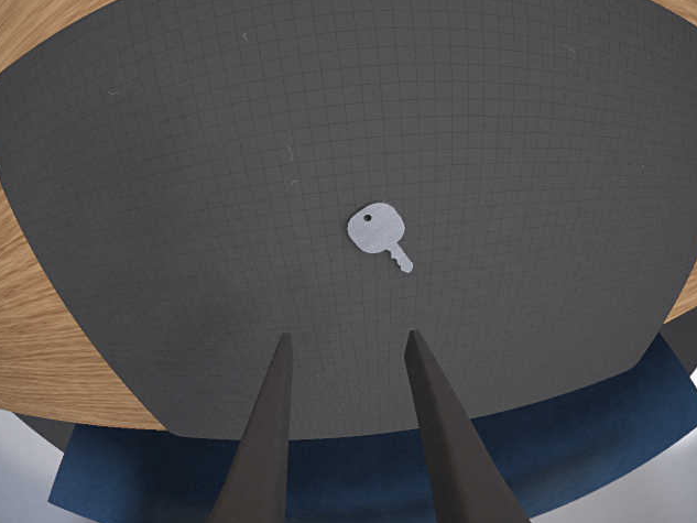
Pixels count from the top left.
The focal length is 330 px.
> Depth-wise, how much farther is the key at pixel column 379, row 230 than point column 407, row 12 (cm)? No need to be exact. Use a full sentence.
Depth-wise, the key at pixel column 379, row 230 exceeds point column 407, row 12 by 6 centimetres.
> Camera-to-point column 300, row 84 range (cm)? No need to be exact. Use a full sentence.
In camera coordinates, point column 300, row 84 has a depth of 13 centimetres.
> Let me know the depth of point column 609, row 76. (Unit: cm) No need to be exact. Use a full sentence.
From the viewpoint of this photo, point column 609, row 76 is 12 centimetres away.
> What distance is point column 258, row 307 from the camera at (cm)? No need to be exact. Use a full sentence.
The distance from the camera to point column 258, row 307 comes out to 20 centimetres.
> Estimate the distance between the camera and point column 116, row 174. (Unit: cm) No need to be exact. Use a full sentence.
Point column 116, row 174 sits 14 centimetres from the camera.
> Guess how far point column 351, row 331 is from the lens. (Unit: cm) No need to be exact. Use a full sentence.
The distance from the camera to point column 351, row 331 comes out to 21 centimetres.
